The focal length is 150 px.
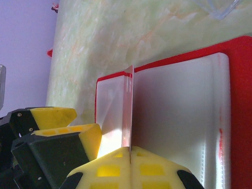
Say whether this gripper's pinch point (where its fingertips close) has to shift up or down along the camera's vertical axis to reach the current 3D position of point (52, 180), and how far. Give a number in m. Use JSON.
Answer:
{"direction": "down", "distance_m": 0.029}

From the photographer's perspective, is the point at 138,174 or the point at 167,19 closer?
the point at 138,174

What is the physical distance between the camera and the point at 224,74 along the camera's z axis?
7.5 cm

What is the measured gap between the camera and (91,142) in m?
0.138

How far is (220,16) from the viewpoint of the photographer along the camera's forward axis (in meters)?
0.086

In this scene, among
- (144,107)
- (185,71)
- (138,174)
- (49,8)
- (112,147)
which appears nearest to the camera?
(138,174)

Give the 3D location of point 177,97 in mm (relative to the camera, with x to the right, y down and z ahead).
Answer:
(31, 1, 94)

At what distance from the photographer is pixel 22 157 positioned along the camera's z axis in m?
0.109

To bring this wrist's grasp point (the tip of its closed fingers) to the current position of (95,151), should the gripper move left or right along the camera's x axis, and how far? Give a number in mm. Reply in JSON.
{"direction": "left", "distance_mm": 31}

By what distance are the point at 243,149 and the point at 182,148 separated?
0.029m

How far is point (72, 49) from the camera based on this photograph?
320 mm

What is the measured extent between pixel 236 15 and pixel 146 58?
0.220 ft

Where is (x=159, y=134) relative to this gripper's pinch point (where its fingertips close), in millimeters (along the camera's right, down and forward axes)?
(20, -10, 9)

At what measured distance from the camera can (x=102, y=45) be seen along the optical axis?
8.10 inches

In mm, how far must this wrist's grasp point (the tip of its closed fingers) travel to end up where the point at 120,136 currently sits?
44

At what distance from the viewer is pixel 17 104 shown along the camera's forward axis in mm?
542

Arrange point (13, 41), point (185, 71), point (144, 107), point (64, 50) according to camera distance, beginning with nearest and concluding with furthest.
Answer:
point (185, 71) → point (144, 107) → point (64, 50) → point (13, 41)

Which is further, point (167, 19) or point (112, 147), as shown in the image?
point (112, 147)

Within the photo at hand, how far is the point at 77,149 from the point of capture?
0.127 metres

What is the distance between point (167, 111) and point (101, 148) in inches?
3.63

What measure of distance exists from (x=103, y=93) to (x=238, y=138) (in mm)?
123

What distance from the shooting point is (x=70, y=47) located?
335 millimetres

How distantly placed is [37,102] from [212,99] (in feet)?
2.072

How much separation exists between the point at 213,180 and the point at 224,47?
67 mm

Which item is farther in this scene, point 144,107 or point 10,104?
point 10,104

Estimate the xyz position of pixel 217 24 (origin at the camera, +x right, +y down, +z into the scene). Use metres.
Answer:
(0.052, -0.040, 0.086)

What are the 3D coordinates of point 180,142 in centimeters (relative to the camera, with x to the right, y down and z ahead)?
(3.1, 2.8, 8.9)
